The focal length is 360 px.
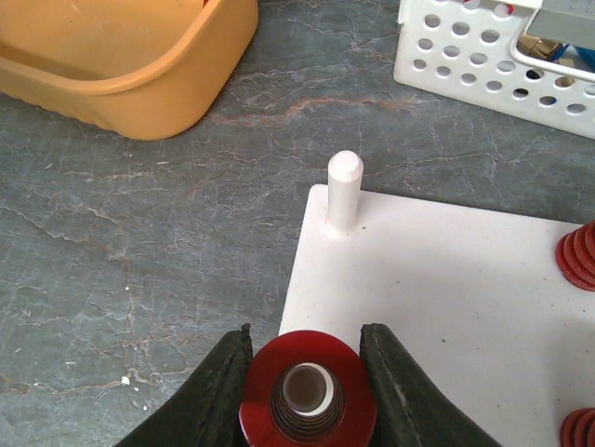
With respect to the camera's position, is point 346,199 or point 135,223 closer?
point 346,199

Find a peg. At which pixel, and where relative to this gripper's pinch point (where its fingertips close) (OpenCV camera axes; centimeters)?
(303,389), offset (0.1, 0.7, -1.0)

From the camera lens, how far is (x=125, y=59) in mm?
257

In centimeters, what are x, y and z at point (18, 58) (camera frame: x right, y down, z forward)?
(-20.5, -12.1, 26.5)

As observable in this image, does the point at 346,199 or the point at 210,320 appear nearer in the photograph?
the point at 346,199

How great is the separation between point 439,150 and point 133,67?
215mm

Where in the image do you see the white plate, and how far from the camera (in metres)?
(446, 279), 0.174 metres

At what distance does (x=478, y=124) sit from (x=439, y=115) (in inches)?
0.94

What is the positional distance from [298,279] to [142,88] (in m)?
0.121

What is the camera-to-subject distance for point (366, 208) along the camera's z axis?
0.191 m

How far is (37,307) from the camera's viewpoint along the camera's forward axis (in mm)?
198

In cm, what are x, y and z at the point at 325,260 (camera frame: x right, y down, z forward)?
(1.6, 1.9, 18.2)

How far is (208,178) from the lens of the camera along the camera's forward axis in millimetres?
220

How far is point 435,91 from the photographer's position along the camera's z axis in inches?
8.86

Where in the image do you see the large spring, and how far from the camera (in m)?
(308, 413), 0.082 m

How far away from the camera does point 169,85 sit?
18.5 centimetres

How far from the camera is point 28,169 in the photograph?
23.2cm

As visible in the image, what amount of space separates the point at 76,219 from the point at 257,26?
174 mm

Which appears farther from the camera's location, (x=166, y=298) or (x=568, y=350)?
(x=166, y=298)

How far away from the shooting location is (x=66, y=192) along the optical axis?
0.224 m
